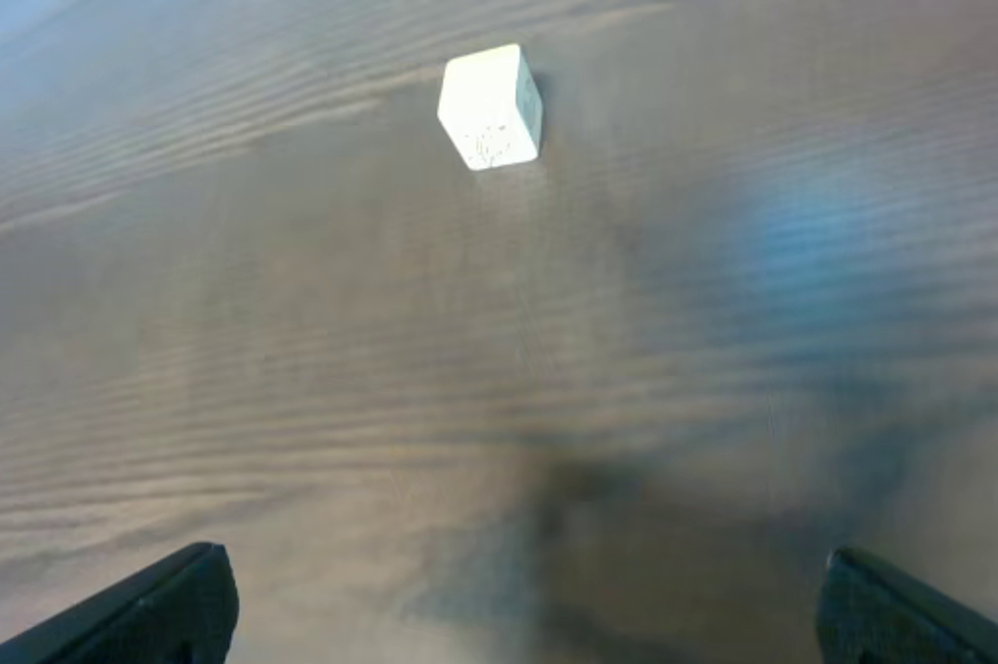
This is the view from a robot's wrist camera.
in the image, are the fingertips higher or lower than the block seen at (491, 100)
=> lower
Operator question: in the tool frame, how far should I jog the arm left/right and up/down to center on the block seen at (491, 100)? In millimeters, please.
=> left: 10, up: 54
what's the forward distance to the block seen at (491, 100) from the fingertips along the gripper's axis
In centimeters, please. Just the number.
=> 17
